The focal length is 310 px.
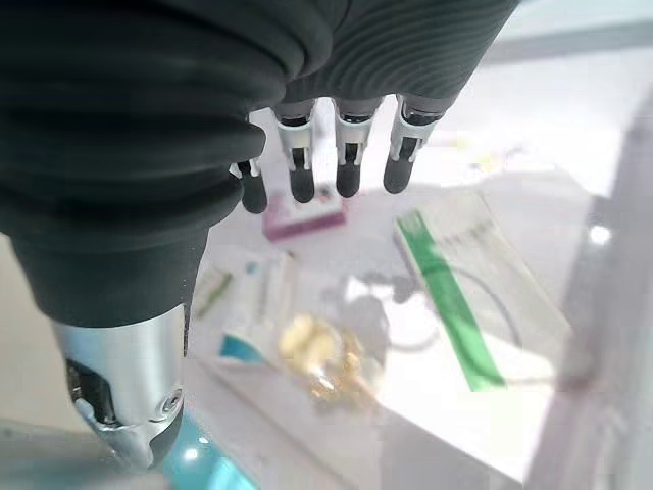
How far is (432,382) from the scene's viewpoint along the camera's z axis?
232mm

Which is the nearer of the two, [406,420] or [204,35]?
[204,35]

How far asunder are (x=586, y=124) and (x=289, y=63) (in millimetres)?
334

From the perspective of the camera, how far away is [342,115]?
11.4 cm

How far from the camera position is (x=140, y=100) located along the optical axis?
4.8 centimetres

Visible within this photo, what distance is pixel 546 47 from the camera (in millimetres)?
246

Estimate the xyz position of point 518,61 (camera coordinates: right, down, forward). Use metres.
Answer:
(0.167, -0.162, 0.266)

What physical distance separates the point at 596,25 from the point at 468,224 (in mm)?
165

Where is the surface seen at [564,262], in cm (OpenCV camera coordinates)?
(19.4, 1.0, 25.2)

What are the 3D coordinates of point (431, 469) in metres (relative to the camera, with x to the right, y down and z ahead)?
(0.069, 0.142, 0.203)

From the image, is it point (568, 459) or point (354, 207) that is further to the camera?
point (354, 207)

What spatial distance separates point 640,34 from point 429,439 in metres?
0.32

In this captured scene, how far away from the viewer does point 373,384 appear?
247mm

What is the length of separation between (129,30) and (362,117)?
0.275 feet

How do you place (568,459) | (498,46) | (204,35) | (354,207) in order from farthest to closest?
(354,207), (498,46), (568,459), (204,35)

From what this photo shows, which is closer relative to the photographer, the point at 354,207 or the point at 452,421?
the point at 452,421

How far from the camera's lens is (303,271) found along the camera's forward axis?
347 mm

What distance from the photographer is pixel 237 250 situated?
411 mm

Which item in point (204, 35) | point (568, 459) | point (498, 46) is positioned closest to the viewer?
point (204, 35)

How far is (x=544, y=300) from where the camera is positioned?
0.24 metres

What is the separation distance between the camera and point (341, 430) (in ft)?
0.77

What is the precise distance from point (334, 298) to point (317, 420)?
107 mm

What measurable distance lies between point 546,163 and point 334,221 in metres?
0.23
